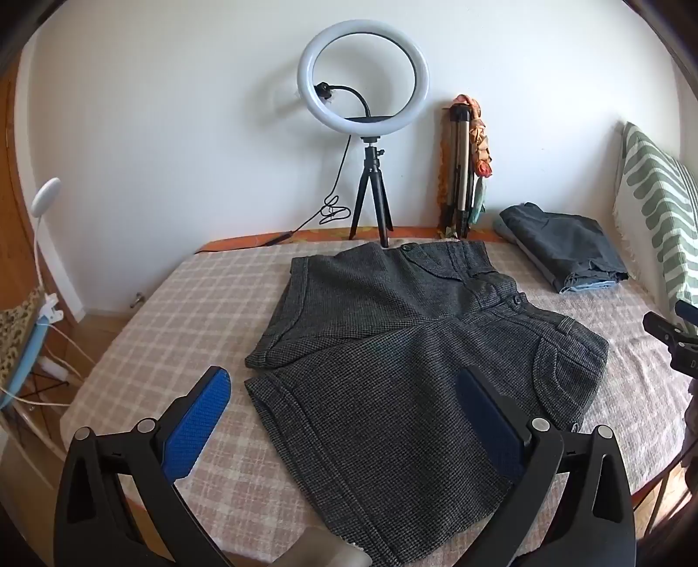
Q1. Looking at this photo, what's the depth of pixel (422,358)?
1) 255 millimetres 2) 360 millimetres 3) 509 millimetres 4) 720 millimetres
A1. 1

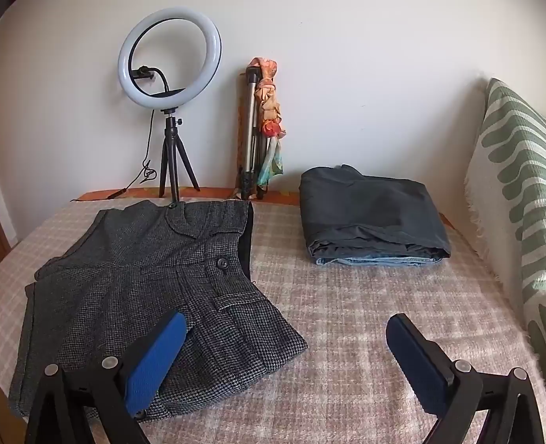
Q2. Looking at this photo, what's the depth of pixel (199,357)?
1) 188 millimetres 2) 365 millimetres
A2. 1

